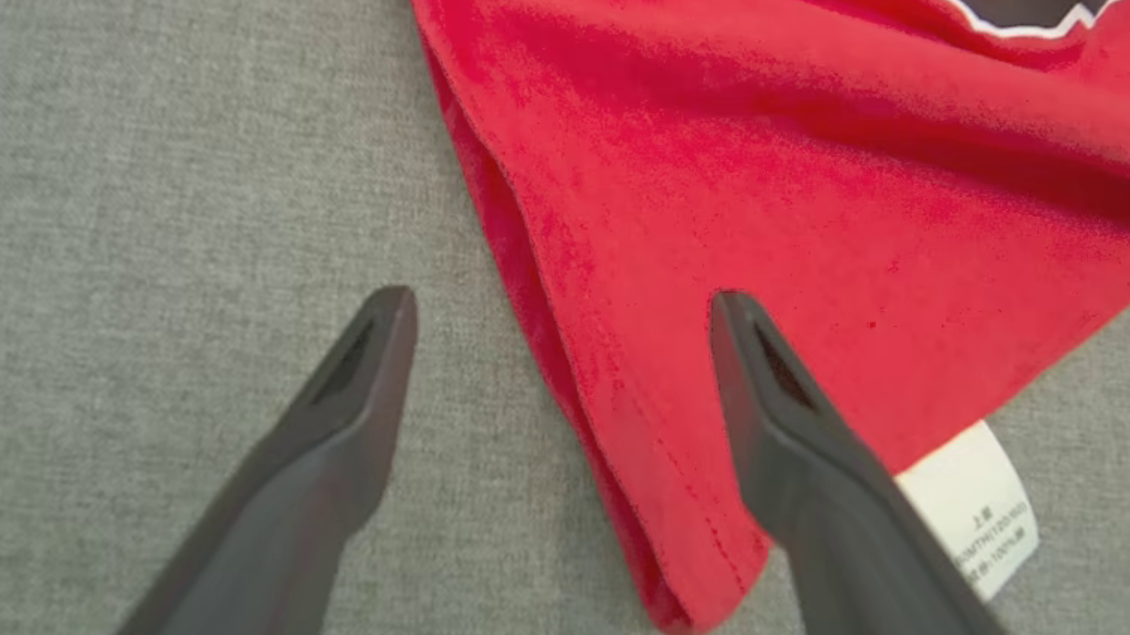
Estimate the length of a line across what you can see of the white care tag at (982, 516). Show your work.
Actual size ≈ 3.1 cm
Opposite edges: (939, 449), (1017, 568)
Size in pixels = sqrt((1017 - 939)^2 + (568 - 449)^2) = 142 px
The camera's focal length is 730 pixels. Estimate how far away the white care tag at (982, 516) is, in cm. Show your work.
Distance = focal length * actual size / size in pixels = 730 * 3.1 / 142 = 15.9 cm
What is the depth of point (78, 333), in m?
0.128
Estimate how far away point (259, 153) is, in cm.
14.4
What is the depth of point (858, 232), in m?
0.167
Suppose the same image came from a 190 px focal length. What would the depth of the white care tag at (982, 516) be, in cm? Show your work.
Distance = focal length * actual size / size in pixels = 190 * 3.1 / 142 = 4.1 cm
